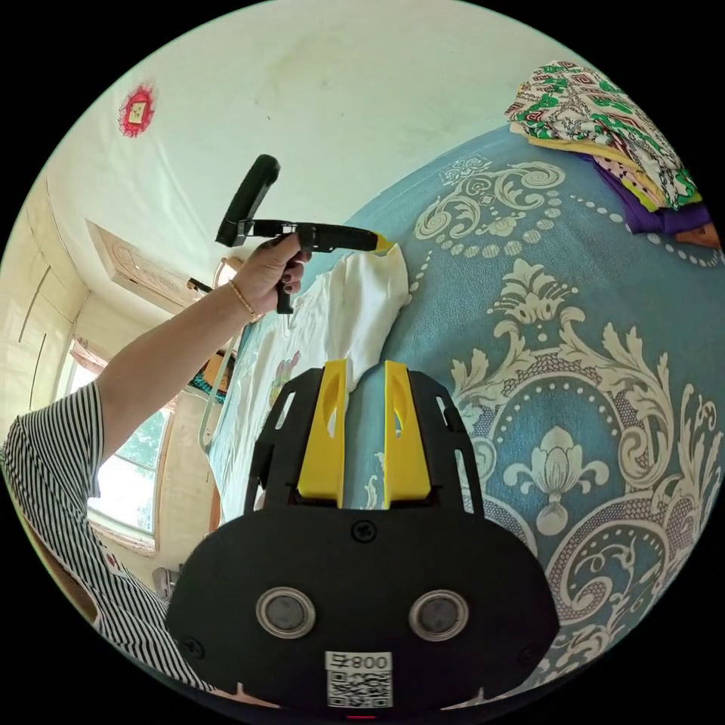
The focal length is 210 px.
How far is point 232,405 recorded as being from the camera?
37.53 inches

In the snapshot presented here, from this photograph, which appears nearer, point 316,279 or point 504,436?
point 504,436

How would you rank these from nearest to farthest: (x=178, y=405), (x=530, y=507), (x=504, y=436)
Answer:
1. (x=530, y=507)
2. (x=504, y=436)
3. (x=178, y=405)

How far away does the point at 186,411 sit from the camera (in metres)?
2.656

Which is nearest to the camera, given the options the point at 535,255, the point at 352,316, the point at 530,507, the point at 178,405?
the point at 530,507

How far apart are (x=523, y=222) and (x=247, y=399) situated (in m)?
0.856

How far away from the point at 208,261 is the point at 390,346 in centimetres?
140.7

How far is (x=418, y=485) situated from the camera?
0.061 metres

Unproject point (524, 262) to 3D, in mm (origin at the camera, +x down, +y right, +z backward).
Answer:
(-103, 154, -156)

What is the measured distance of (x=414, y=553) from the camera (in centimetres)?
3.9

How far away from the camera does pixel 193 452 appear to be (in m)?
2.662

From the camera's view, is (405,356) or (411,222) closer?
(405,356)

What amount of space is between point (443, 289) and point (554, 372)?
0.153m

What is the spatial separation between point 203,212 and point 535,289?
124.7cm

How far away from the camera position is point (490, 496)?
0.115 metres

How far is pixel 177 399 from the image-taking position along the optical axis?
99.53 inches

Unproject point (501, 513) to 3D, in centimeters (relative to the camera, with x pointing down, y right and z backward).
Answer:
(9.7, 9.1, -10.4)

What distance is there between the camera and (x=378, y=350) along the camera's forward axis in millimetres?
265

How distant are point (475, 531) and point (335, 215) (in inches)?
35.49

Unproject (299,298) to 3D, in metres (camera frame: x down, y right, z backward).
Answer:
(-0.227, -0.217, -0.647)

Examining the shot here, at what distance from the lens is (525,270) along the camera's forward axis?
0.502ft

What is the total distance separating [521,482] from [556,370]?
80mm

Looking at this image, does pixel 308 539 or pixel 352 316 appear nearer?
pixel 308 539
